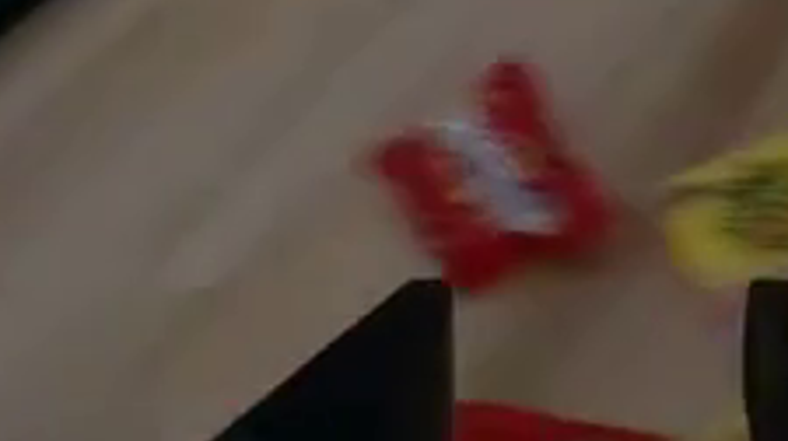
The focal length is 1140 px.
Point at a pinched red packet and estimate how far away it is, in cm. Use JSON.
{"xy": [492, 187], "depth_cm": 38.4}
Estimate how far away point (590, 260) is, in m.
0.381
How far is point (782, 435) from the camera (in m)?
0.094
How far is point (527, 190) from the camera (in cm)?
38.3
